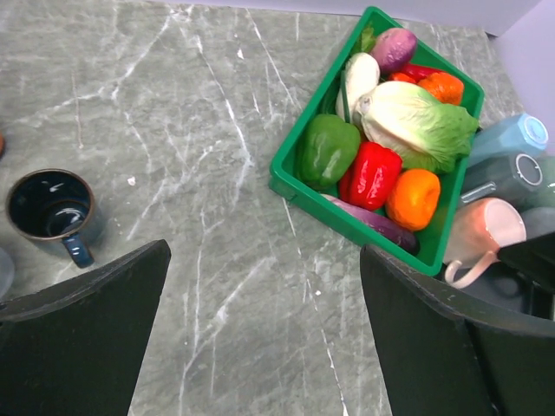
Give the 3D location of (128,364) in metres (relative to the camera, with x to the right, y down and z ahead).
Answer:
(-0.049, 0.051, 0.111)

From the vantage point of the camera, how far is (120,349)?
106 mm

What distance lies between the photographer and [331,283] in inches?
16.91

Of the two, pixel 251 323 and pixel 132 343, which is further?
pixel 251 323

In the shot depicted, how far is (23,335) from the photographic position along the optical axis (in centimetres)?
6.6

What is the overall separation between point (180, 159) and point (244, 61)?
0.621ft

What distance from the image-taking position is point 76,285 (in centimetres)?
9.4

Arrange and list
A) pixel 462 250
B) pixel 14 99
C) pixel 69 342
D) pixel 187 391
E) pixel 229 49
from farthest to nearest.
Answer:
pixel 229 49
pixel 462 250
pixel 14 99
pixel 187 391
pixel 69 342

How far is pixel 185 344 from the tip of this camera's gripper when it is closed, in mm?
252

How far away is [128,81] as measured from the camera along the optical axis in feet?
1.397

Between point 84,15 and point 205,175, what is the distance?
26.5 centimetres

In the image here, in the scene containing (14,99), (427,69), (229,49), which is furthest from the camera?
(427,69)

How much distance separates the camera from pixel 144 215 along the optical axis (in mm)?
379

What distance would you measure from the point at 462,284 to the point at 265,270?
0.266m

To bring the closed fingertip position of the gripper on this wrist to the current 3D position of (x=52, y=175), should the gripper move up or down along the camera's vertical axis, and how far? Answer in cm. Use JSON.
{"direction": "up", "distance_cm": 4.8}

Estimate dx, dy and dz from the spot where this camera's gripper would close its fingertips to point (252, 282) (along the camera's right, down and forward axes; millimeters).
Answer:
(-22, 67, 247)

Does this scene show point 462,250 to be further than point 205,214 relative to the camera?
Yes

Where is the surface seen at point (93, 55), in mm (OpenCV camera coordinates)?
(-229, -194, 421)

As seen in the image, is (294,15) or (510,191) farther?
(294,15)

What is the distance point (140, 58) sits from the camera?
0.441 m

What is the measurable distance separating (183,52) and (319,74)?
210 millimetres

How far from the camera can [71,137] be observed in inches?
14.96

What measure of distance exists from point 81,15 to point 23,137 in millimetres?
188

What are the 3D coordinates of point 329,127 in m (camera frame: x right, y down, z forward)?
(0.066, -0.101, 0.416)

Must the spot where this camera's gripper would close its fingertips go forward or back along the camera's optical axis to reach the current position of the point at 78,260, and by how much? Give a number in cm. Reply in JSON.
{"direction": "forward", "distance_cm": 13.6}

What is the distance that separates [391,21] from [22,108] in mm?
536

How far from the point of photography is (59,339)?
0.251ft
